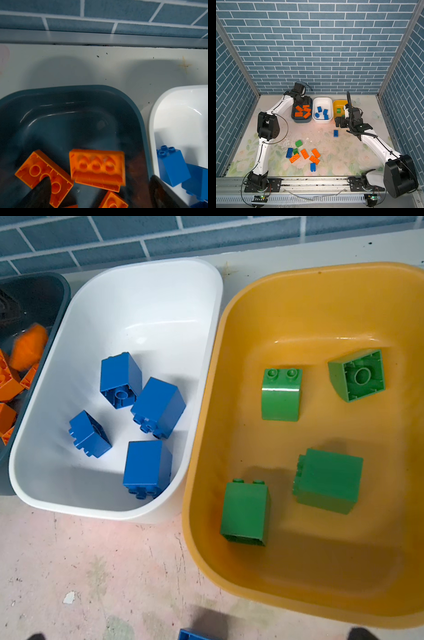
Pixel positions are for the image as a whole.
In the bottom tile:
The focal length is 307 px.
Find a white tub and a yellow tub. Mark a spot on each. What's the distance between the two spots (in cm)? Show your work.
White tub: at (151, 281), depth ≈ 32.4 cm
Yellow tub: at (340, 268), depth ≈ 24.4 cm
Gap in the image plane ≈ 16.5 cm
Depth gap = 32.4 - 24.4 = 8.0 cm
Straight-line distance = √(gap in the image plane² + depth gap²) = √(16.5² + 8.0²) = 18.3 cm
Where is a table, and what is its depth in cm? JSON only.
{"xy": [33, 564], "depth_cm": 30.0}
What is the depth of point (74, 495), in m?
0.311
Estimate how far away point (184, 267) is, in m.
0.302
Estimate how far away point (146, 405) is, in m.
0.287
